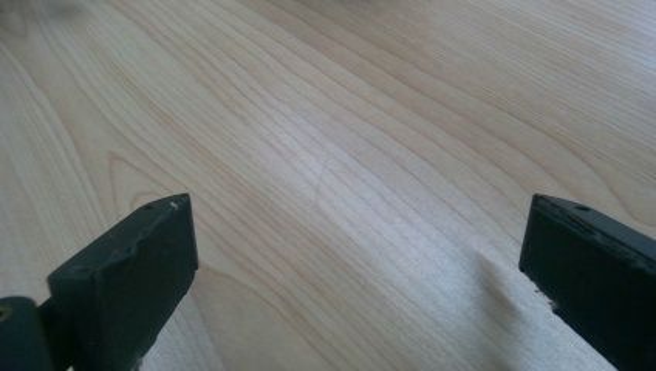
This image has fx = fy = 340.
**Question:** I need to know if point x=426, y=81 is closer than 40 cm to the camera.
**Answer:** yes

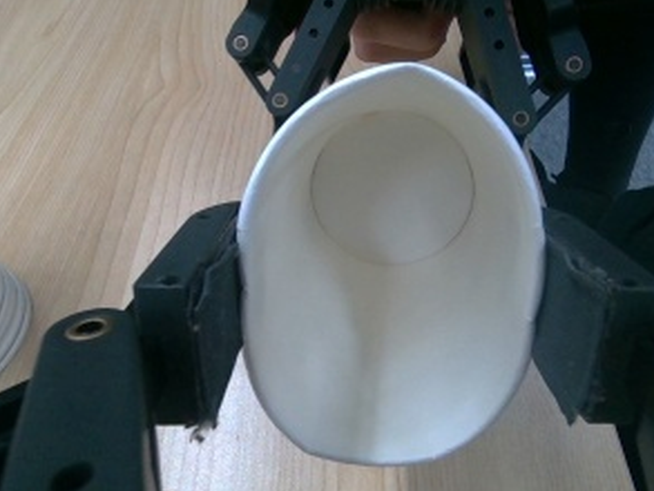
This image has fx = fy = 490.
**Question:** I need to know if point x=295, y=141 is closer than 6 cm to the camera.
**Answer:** no

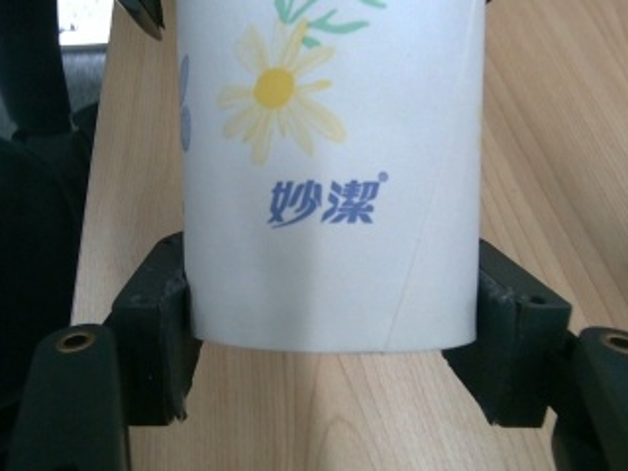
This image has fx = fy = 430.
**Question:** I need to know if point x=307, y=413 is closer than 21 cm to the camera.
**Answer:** yes

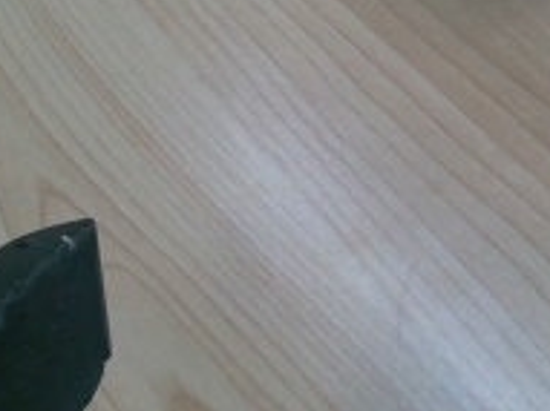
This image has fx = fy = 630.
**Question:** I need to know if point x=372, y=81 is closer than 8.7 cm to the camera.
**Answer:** no

